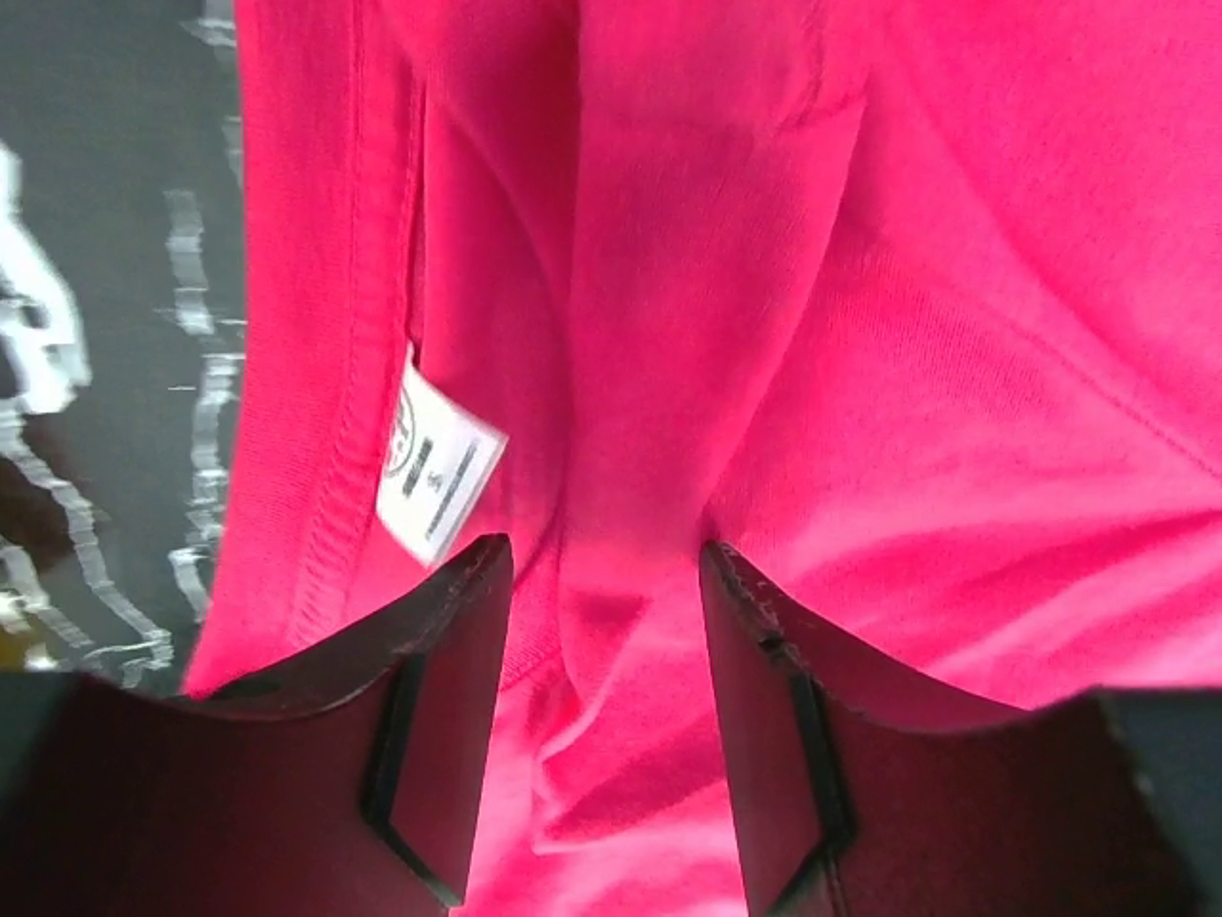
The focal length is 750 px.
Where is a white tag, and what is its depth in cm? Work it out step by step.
Pixel: (443, 453)
Opposite edges: (390, 445), (481, 490)
Size in the image = sqrt((481 - 390)**2 + (490 - 445)**2) = 102 px
Real size ~ 2.0 cm
Depth = focal length * real size / size in the image = 750 * 2.0 / 102 = 14.7 cm
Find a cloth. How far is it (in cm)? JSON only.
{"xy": [837, 287], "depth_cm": 12.2}
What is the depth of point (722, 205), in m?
0.12
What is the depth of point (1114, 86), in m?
0.10
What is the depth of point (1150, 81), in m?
0.10
